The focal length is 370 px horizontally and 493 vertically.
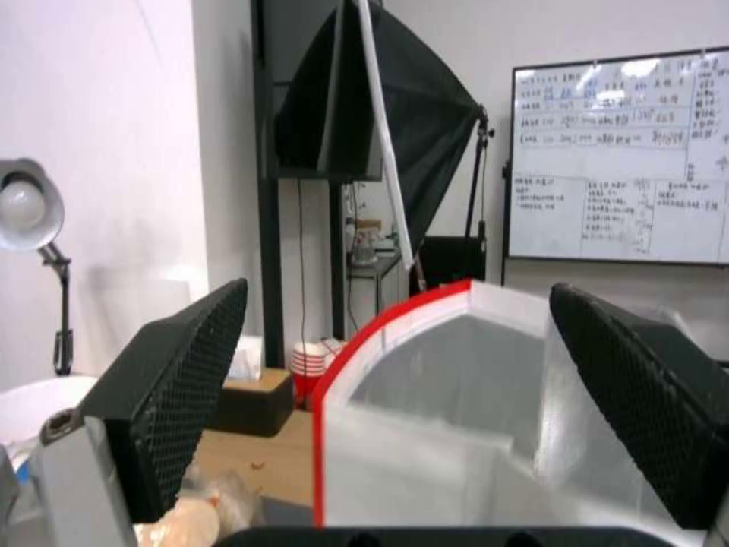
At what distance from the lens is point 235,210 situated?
881 mm

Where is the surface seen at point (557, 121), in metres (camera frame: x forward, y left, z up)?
(2.156, -1.118, 0.688)

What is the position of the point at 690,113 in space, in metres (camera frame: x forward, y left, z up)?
(1.954, -1.724, 0.656)

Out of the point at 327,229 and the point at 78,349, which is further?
the point at 327,229

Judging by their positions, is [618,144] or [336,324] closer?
[336,324]

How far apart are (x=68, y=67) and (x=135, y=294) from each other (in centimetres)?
42.9

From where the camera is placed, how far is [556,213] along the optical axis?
2.202m

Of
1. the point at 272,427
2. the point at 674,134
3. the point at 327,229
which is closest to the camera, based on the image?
the point at 272,427

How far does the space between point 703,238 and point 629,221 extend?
14.04 inches

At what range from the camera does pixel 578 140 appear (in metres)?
2.131

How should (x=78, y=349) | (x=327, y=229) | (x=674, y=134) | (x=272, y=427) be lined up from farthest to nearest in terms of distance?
(x=674, y=134), (x=327, y=229), (x=78, y=349), (x=272, y=427)

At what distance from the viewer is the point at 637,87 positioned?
201.7 centimetres

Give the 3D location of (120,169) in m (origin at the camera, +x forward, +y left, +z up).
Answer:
(0.859, 0.587, 0.190)

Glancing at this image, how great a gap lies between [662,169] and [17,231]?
8.702 ft

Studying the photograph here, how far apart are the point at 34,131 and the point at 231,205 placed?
1.796 ft

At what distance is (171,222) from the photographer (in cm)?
83.5

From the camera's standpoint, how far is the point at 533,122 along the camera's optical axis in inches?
86.64

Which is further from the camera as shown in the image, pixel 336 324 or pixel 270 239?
pixel 336 324

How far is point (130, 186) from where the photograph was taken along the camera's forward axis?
85.6 cm

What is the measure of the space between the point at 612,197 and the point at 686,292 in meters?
0.743

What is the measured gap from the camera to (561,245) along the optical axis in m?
2.207

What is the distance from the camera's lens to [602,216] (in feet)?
6.968

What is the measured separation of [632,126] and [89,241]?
252.1cm
